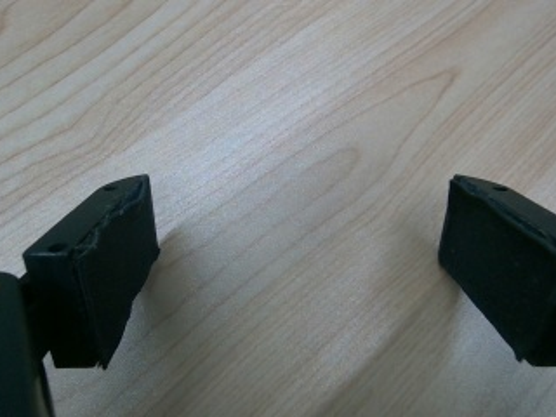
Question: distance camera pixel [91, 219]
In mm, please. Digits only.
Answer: 68

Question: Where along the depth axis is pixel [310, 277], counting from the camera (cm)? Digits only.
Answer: 10

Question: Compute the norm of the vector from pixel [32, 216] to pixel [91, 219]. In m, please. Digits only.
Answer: 0.05

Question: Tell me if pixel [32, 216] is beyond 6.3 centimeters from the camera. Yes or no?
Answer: yes

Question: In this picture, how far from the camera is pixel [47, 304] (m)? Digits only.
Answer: 0.06

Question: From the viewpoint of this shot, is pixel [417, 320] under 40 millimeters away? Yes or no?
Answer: no

